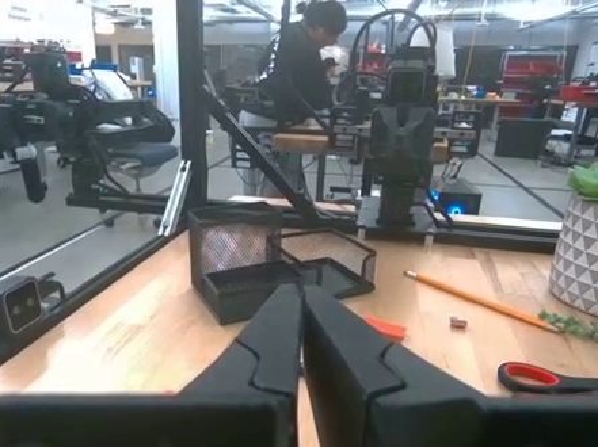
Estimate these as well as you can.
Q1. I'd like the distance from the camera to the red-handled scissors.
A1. 0.380 metres.

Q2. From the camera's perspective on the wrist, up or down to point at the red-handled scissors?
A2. Down.

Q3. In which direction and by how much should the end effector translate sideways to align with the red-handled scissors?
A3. 0.242 metres to the right.

